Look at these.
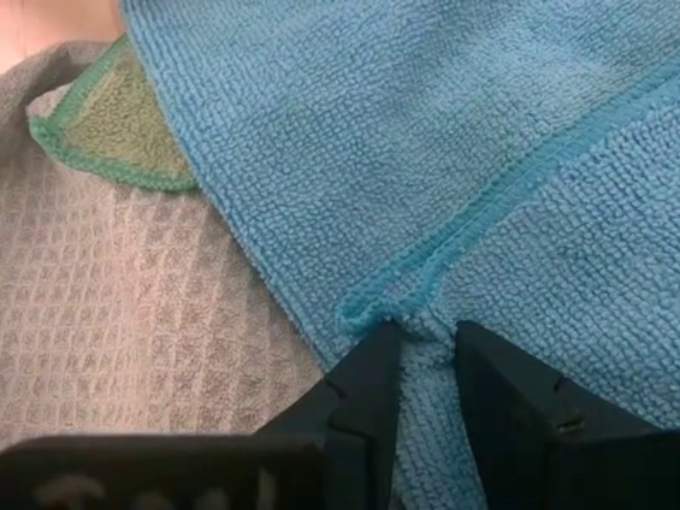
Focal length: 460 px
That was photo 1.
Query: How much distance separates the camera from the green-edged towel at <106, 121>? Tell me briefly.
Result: About 144mm.
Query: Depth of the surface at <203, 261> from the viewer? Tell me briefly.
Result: 123mm or so.
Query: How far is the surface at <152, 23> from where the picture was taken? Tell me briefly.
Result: Close to 154mm.
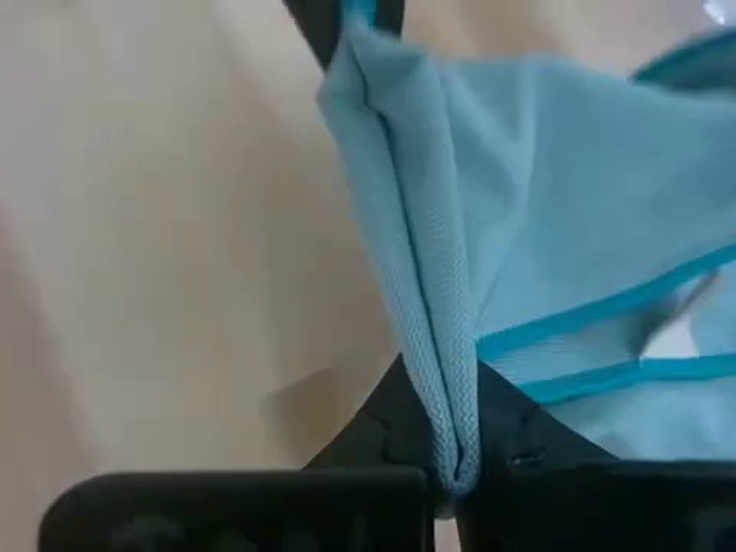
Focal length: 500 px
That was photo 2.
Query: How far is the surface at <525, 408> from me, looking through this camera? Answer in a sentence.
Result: That's 73mm.
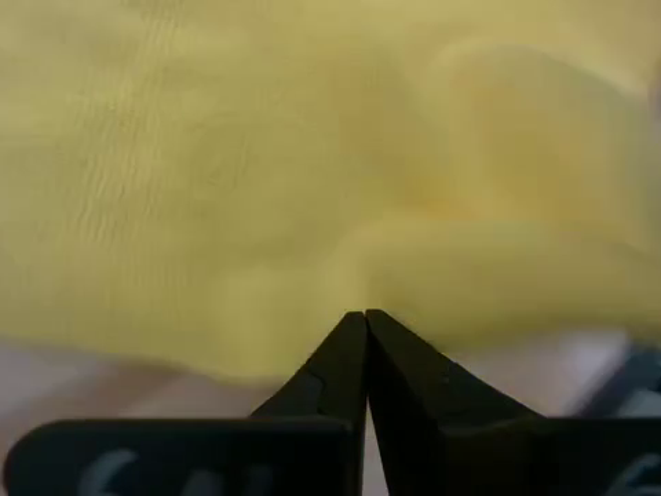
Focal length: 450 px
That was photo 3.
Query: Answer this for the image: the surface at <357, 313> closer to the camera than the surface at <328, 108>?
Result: yes
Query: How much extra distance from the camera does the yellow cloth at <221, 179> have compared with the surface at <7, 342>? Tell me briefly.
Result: 26mm, approximately.
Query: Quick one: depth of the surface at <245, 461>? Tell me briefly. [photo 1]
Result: Roughly 36mm from the viewpoint.
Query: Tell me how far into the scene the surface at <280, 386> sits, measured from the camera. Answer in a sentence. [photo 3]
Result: I'd say 124mm.
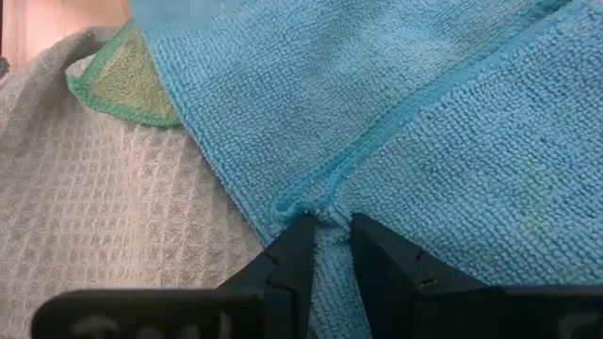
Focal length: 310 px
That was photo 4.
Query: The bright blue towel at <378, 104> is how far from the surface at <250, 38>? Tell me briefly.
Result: Roughly 65mm in a straight line.
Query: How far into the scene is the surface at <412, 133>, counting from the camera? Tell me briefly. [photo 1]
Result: Approximately 125mm.
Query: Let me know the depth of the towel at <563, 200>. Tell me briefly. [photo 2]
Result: Somewhere near 179mm.
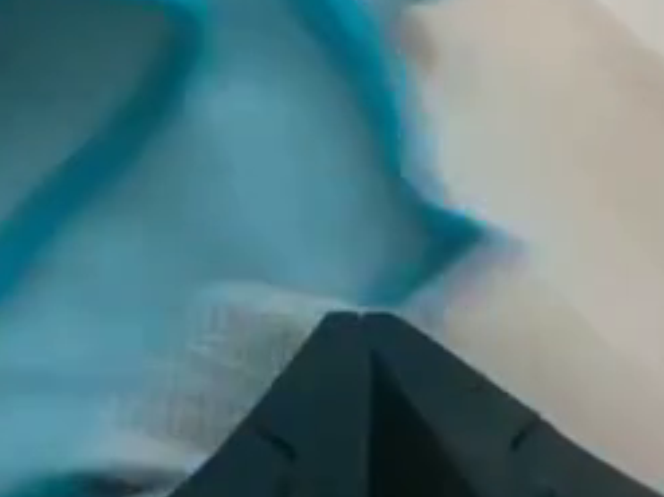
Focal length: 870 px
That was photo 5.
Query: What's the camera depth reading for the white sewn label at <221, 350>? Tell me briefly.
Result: Roughly 116mm.
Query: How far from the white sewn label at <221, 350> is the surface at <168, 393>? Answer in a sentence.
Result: It comes to 9mm.
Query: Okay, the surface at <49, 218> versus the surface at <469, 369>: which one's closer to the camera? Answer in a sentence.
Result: That would be the surface at <469, 369>.
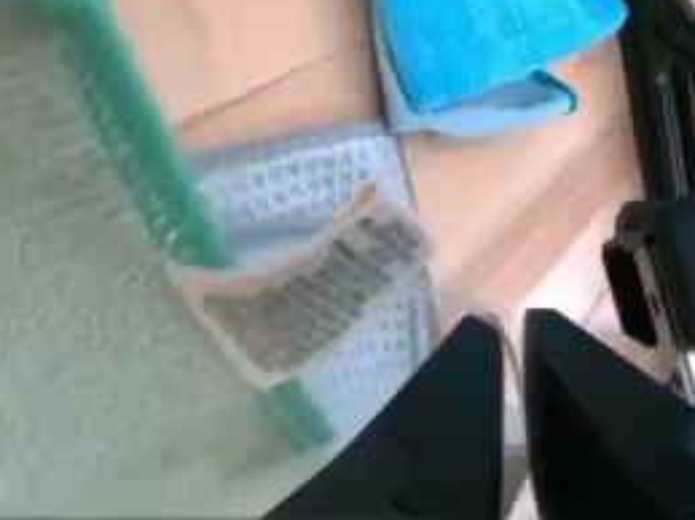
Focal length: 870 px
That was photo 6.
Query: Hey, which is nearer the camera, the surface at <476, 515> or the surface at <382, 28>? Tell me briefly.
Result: Going with the surface at <476, 515>.
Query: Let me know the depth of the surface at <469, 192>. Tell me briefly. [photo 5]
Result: Depth: 129mm.
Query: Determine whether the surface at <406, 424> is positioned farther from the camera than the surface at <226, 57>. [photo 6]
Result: no
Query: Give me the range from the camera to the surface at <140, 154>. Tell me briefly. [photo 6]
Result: Maybe 215mm.
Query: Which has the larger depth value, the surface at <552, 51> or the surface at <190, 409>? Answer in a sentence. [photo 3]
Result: That's the surface at <552, 51>.
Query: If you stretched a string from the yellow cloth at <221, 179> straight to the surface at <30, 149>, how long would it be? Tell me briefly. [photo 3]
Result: roughly 45mm
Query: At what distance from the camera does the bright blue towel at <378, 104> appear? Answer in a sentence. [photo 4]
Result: I'd estimate 118mm.
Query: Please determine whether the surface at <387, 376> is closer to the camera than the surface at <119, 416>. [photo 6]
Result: no
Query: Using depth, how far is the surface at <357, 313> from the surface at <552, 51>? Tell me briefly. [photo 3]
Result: Somewhere around 163mm.
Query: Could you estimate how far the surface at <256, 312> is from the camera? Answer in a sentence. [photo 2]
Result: The surface at <256, 312> sits about 166mm away.
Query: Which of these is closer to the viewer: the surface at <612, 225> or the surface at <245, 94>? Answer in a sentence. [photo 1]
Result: The surface at <612, 225> is the nearer one.
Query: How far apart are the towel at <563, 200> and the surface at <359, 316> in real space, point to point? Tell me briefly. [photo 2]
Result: About 86mm apart.
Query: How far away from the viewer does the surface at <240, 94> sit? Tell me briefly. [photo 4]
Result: 128mm, roughly.
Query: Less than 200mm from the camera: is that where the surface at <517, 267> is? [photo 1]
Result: yes
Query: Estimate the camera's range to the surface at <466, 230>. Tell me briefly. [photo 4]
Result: Depth: 95mm.
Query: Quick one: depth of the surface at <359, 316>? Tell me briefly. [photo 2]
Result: 171mm or so.
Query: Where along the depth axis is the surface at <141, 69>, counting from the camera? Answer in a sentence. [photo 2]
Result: That's 174mm.
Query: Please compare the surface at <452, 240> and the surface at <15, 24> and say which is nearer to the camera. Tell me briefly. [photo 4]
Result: the surface at <452, 240>
